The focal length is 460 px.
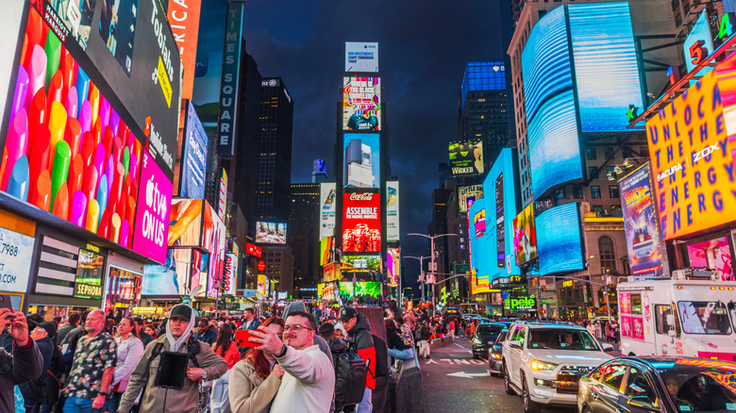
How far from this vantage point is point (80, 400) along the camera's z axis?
560cm

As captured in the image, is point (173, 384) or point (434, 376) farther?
point (434, 376)

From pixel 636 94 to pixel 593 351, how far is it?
62.3 m

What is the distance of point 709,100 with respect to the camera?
26.3 metres

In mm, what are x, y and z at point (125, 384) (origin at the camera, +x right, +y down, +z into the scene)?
(-3501, 2563, 6633)

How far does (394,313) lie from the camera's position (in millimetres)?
14094

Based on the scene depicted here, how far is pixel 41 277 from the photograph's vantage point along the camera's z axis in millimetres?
17250

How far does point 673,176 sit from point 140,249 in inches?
1329

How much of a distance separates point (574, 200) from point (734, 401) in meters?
66.4

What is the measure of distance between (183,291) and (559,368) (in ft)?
138

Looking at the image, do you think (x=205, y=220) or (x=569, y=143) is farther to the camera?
(x=569, y=143)

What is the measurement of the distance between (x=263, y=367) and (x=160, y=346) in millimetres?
1664

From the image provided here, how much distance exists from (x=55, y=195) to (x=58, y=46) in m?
5.10

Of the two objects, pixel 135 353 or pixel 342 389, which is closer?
pixel 342 389

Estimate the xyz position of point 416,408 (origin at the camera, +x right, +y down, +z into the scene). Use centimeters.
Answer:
(77, 321, 731)

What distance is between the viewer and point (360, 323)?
19.5ft

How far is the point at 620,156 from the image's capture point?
64.9 m

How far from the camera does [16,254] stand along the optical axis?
15.6 m

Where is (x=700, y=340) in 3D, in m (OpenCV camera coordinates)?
(7.98, 3.22, 11.04)

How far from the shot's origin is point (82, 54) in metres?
17.8

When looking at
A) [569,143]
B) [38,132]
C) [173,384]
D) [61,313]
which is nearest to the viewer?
[173,384]

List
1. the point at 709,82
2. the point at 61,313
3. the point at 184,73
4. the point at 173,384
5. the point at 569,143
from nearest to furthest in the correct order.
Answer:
1. the point at 173,384
2. the point at 61,313
3. the point at 709,82
4. the point at 184,73
5. the point at 569,143

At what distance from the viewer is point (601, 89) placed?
61781mm
